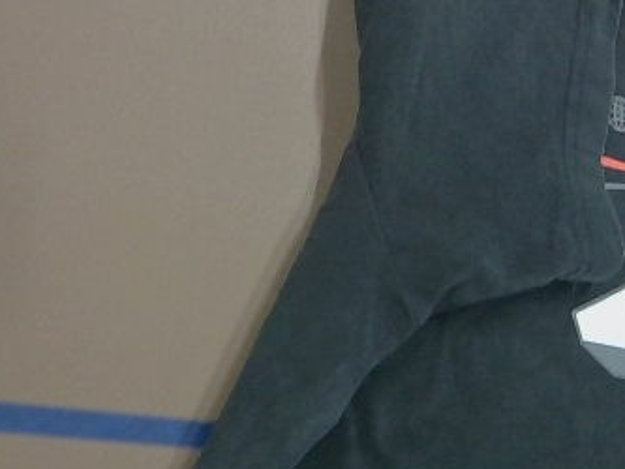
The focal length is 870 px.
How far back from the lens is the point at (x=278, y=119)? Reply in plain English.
Roughly 35.2 cm.
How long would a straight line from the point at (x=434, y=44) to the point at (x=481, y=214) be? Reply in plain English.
That's roughly 7.7 cm.
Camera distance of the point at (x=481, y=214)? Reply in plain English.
The depth is 36.5 cm.
